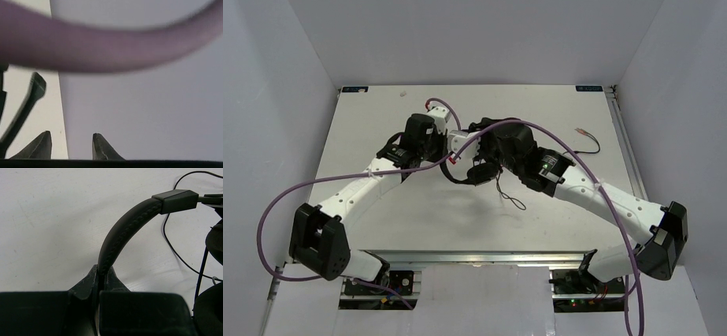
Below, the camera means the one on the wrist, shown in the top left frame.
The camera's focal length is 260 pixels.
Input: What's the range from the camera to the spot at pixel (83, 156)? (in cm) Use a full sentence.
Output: In camera coordinates, the spot at pixel (83, 156) has a depth of 70.9 cm.
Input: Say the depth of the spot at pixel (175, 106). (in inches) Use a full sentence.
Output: The spot at pixel (175, 106) has a depth from the camera of 23.4 in.
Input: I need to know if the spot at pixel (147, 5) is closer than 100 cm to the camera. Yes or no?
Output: Yes
